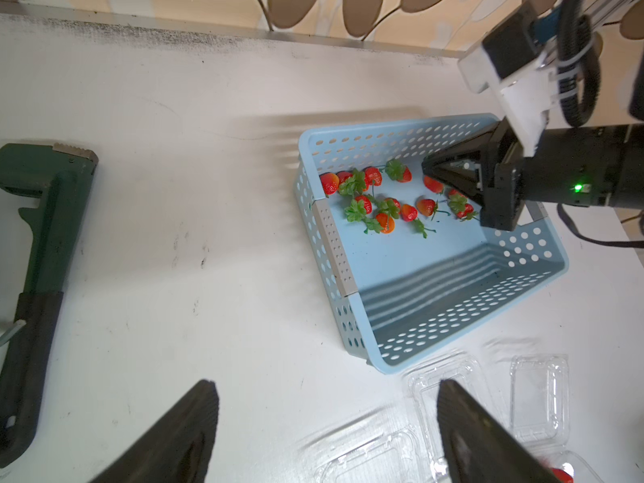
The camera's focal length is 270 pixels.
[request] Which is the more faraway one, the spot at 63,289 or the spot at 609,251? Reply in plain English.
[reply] For the spot at 63,289 versus the spot at 609,251, the deeper object is the spot at 609,251.
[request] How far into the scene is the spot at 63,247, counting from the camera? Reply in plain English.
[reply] The picture puts the spot at 63,247 at a depth of 22.6 cm.
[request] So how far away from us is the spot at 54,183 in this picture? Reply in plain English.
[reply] In this image, the depth of the spot at 54,183 is roughly 22.8 cm.
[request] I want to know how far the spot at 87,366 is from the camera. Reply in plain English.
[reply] In camera coordinates, the spot at 87,366 has a depth of 21.9 cm.
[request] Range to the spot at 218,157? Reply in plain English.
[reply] The depth of the spot at 218,157 is 30.3 cm.
